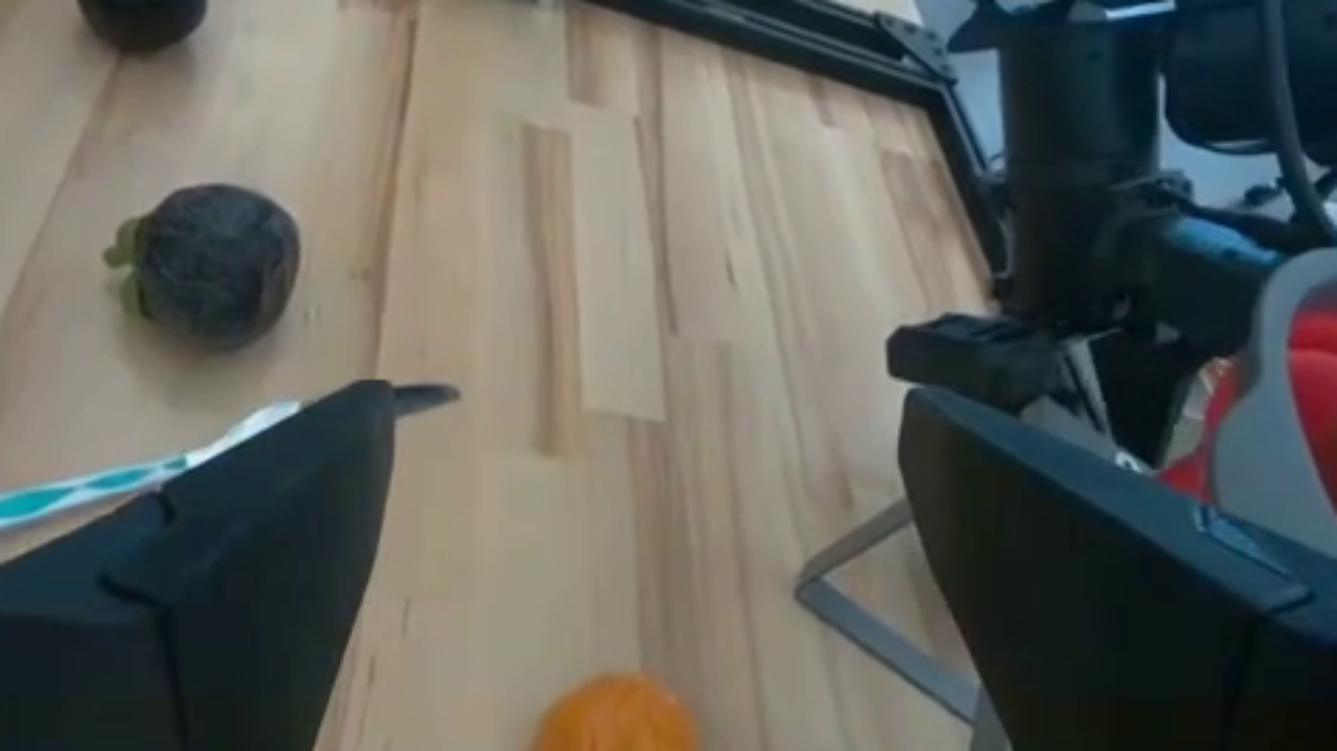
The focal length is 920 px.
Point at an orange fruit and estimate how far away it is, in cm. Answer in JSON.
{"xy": [617, 718], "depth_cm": 28.6}
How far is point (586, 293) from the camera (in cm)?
44.9
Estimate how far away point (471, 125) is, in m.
0.491
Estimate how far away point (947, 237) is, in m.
0.599
